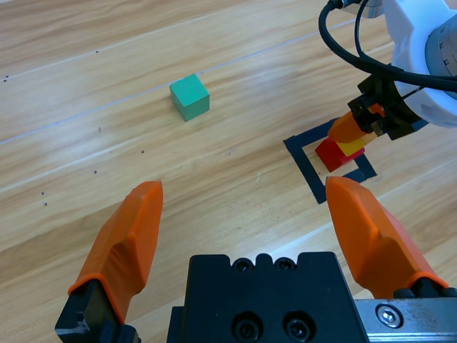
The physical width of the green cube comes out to 5.2cm.
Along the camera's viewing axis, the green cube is 37.5cm out.
